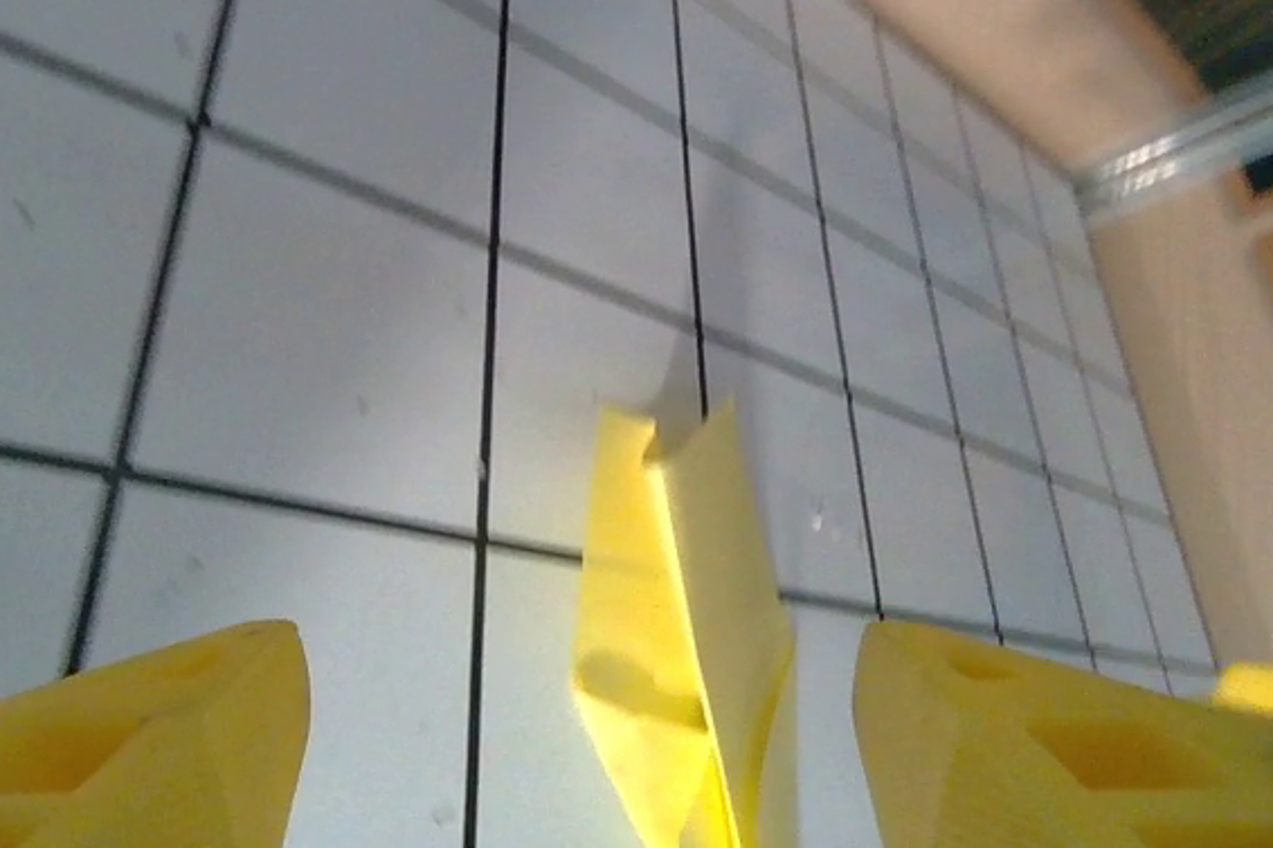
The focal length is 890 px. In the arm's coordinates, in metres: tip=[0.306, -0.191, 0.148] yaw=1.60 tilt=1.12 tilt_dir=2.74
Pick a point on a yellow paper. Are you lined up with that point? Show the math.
Yellow paper: pixel (687, 633)
Where the gripper would land if lowered straight down: (147, 738)
Gap right in the image ~ 0.158 m
Gap up in the image ~ 0.039 m
Image right, in the arm's axes = (cos(yaw), sin(yaw)) = (cos(1.60), sin(1.60)) = (-0.029, 1.000)
Image up, in the arm's axes = (-sin(yaw), cos(yaw)) = (-1.000, -0.029)
Move = gap right * image right + gap up * image up = 0.158 * (-0.029, 1.000) + 0.039 * (-1.000, -0.029) = (-0.044, 0.157) m
Goal = tip + move = (0.306, -0.191) + (-0.044, 0.157) = (0.262, -0.034) m
Distance to move = sqrt((-0.044)**2 + 0.157**2) = 0.163 m
Lined up (within 0.02 m)? 0.163 >= 0.02, so no
